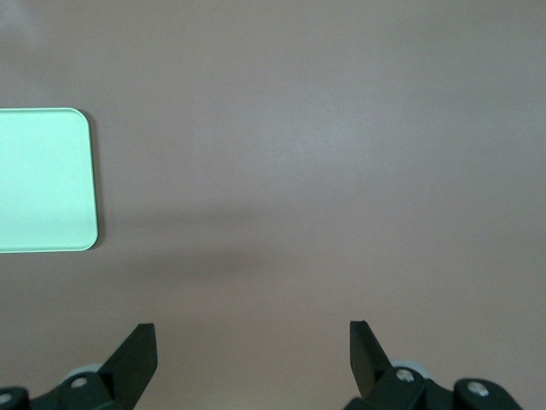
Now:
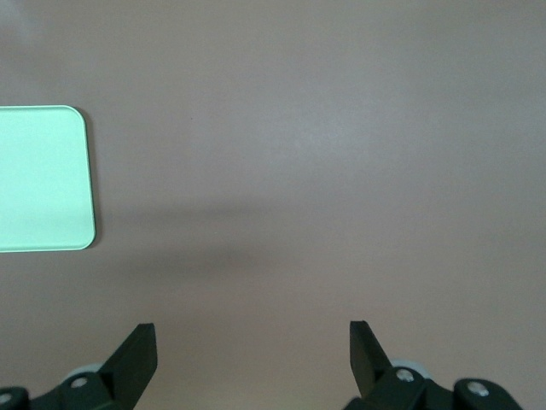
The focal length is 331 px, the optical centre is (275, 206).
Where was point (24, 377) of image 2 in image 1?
[24, 378]
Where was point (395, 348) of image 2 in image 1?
[395, 350]
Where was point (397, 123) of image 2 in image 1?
[396, 127]
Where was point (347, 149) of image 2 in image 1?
[348, 152]
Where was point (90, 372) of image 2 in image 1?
on the gripper
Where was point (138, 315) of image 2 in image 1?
[139, 316]
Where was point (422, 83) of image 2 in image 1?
[421, 87]
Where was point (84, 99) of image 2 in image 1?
[88, 102]
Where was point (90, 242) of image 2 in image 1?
[93, 243]
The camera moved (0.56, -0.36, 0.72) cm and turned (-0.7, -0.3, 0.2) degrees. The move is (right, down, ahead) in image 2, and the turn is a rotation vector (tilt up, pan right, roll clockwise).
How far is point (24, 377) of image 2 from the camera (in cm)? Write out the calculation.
Same point in image 1: (24, 378)
Lens distortion: small
Corrected for the turn = (24, 378) rotated by (0.7, 0.3, -0.2) degrees = (29, 373)
Disparity in x = 29 - 24 = 5 px, too small to triangulate
Depth ~ 66.1 cm
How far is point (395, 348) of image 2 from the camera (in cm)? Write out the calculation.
Same point in image 1: (395, 350)
Lens distortion: small
Corrected for the turn = (395, 350) rotated by (0.7, 0.3, -0.2) degrees = (397, 345)
Disparity in y = 345 - 348 = -3 px, too small to triangulate
Depth ~ 67.0 cm
